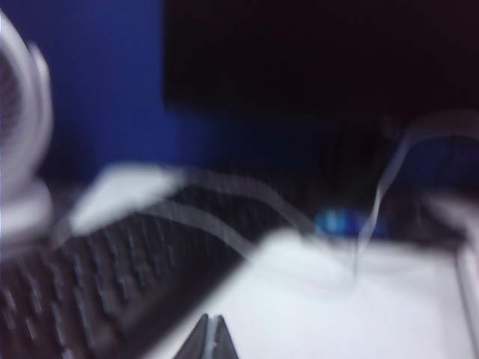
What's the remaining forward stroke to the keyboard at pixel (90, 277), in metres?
0.141 metres.

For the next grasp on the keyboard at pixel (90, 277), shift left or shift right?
Left.

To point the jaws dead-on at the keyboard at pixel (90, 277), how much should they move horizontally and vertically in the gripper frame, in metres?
Left by 0.120 metres; down by 0.126 metres.

